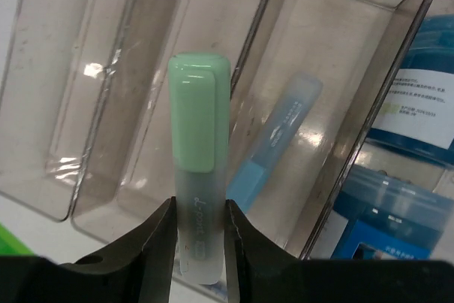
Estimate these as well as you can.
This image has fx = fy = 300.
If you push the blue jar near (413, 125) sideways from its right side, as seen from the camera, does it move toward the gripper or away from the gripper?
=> toward the gripper
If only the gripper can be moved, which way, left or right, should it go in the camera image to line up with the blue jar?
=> right
